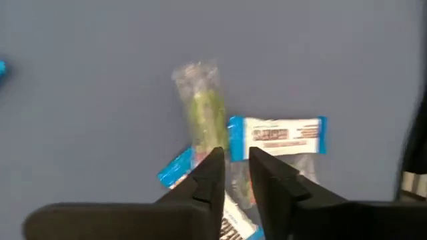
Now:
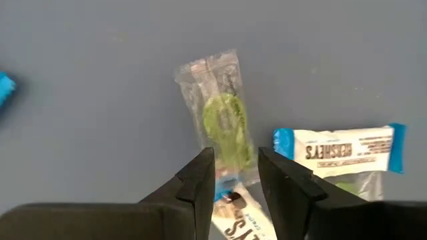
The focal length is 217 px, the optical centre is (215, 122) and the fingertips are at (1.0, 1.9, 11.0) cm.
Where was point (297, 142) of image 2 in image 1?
[247, 126]
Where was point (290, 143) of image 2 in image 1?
[242, 127]
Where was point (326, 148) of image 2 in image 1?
[269, 132]
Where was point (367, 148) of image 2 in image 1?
[300, 133]
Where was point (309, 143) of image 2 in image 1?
[256, 127]
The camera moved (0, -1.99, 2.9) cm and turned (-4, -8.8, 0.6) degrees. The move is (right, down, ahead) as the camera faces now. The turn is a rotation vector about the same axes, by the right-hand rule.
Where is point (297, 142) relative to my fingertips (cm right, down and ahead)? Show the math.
Match in image 1: (247, 126)
Lens distortion: small
Without the rotation = (247, 126) rotated by (4, 8.8, -0.6) degrees = (282, 110)
Parallax in y = 110 - 142 = -32 px
Pixels from centre = 110 - 122 = -12 px
Depth = (focal length * move down - pixels from centre * move ahead) / parallax = (217 * (-1.99) - (-12) * 2.9) / (-32) = (-431.83 - (-34.8)) / (-32) = -397.03 / (-32) = 12.4 cm
Right of the camera = (x - centre x) * depth / focal length = (297 - 215) * 12.4 / 217 = 4.7 cm
Down from the camera = (y - centre y) * depth / focal length = (142 - 122) * 12.4 / 217 = 1.1 cm
Offset = (right, down, depth) - fingertips = (4.7, 1.1, 12.4) - (1.0, 1.9, 11.0) = (3.7, -0.8, 1.4) cm
Between the fingers? no
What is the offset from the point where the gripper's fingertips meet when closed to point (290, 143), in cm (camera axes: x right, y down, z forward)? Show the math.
Match in image 1: (242, 127)
Lens distortion: small
Without the rotation = (242, 127) rotated by (4, 8.8, -0.6) degrees = (277, 111)
Parallax in y = 111 - 143 = -32 px
Pixels from centre = 111 - 122 = -11 px
Depth = (focal length * move down - pixels from centre * move ahead) / parallax = (217 * (-1.99) - (-11) * 2.9) / (-32) = (-431.83 - (-31.9)) / (-32) = -399.93 / (-32) = 12.5 cm
Right of the camera = (x - centre x) * depth / focal length = (290 - 215) * 12.5 / 217 = 4.3 cm
Down from the camera = (y - centre y) * depth / focal length = (143 - 122) * 12.5 / 217 = 1.2 cm
Offset = (right, down, depth) - fingertips = (4.3, 1.2, 12.5) - (1.0, 1.9, 11.0) = (3.3, -0.7, 1.5) cm
Between the fingers? no
